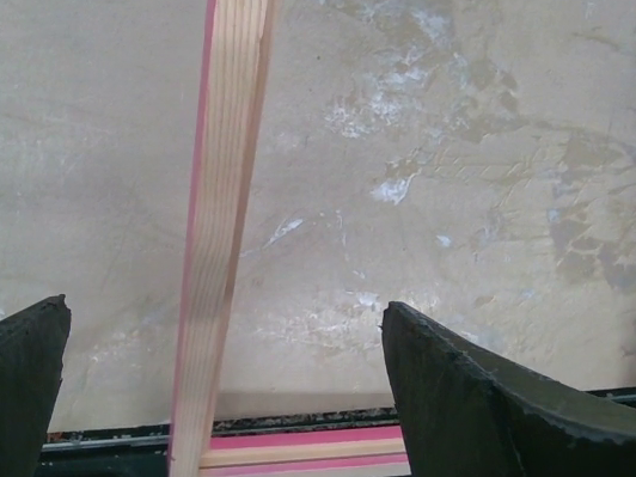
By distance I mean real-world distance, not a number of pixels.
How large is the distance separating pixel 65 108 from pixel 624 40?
1.136ft

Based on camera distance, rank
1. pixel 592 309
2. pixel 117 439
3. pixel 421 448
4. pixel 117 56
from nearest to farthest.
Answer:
pixel 421 448, pixel 117 56, pixel 117 439, pixel 592 309

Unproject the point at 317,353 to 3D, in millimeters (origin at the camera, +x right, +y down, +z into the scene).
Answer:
(-2, 71, 325)

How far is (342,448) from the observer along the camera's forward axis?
298mm

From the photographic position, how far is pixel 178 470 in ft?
0.84

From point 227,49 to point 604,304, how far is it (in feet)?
1.08

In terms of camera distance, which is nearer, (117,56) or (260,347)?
(117,56)

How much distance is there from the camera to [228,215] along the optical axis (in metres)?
0.18

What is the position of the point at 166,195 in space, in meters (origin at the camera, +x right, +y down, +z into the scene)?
(-0.087, -0.025, 0.287)

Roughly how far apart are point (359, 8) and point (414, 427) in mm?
249

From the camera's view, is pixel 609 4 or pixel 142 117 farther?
pixel 609 4

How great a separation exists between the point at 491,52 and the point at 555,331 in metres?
0.19

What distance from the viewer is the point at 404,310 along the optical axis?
0.14 m

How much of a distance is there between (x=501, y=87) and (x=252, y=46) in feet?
0.75

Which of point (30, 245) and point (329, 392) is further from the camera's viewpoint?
point (329, 392)

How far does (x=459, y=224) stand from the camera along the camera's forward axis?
0.34 m

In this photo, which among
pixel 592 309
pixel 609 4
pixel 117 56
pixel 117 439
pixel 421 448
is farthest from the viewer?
pixel 592 309

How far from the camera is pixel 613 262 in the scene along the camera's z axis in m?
0.37

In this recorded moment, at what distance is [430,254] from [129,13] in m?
0.23

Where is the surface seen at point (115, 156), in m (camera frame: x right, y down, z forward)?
(-0.114, -0.046, 0.277)

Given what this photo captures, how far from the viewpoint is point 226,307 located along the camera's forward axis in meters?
0.20

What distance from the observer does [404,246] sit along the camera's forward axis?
329 millimetres

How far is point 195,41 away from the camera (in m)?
0.28
